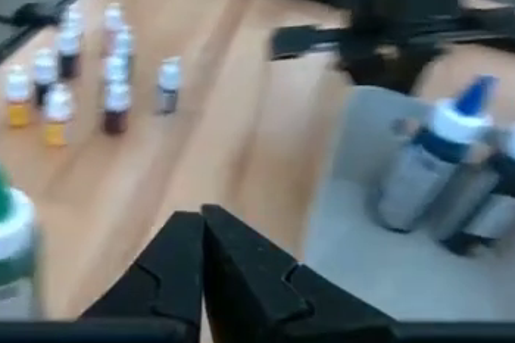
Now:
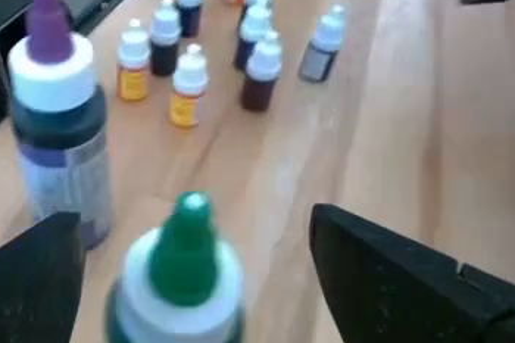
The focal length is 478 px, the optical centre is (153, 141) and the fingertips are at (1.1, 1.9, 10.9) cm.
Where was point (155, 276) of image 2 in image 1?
out of view
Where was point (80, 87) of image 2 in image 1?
out of view
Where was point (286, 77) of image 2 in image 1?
[140, 110]
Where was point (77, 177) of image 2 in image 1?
out of view
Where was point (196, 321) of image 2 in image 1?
[0, 230]
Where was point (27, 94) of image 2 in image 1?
out of view
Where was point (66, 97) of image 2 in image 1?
out of view
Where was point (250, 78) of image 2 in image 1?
[105, 109]
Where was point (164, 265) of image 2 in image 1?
out of view
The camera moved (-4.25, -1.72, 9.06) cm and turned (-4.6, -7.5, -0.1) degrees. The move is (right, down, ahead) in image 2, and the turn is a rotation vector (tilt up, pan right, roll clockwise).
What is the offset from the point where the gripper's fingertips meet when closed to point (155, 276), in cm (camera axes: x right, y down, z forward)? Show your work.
Same point in image 1: out of view, so can't triangulate
Depth by eye ≈ 9.6 cm
Right of the camera = (x − centre x) × depth / focal length = (155 − 153) × 9.6 / 478 = 0.0 cm
Down from the camera = (y − centre y) × depth / focal length = (276 − 141) × 9.6 / 478 = 2.7 cm
From the fingertips = (right, down, depth) − fingertips = (0.0, 2.7, 9.6) − (1.1, 1.9, 10.9) = (-1.1, 0.8, -1.3) cm
Between the fingers? yes
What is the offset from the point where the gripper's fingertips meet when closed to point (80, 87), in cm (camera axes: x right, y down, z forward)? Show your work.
Same point in image 1: out of view, so can't triangulate
Depth by eye ≈ 15.6 cm
Right of the camera = (x − centre x) × depth / focal length = (80 − 153) × 15.6 / 478 = -2.4 cm
Down from the camera = (y − centre y) × depth / focal length = (87 − 141) × 15.6 / 478 = -1.8 cm
From the fingertips = (right, down, depth) − fingertips = (-2.4, -1.8, 15.6) − (1.1, 1.9, 10.9) = (-3.5, -3.7, 4.7) cm
Between the fingers? no
